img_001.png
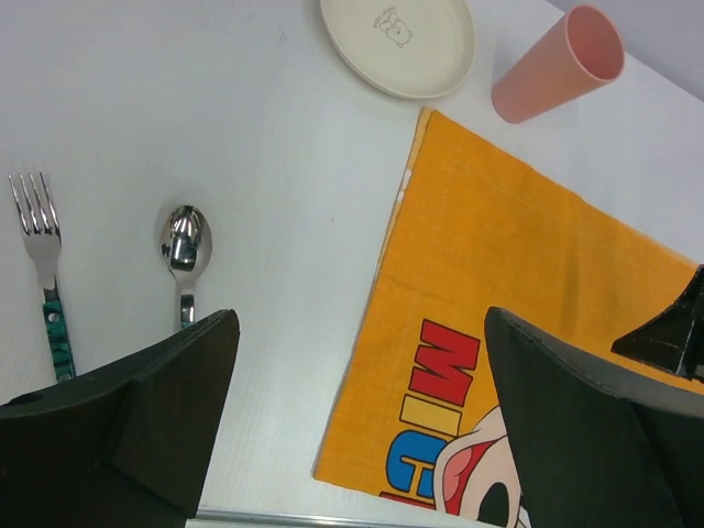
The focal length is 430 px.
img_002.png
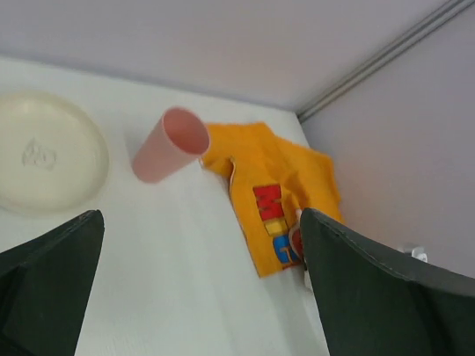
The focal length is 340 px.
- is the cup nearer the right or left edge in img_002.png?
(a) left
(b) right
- (a) left
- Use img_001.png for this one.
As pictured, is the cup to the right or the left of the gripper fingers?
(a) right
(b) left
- (a) right
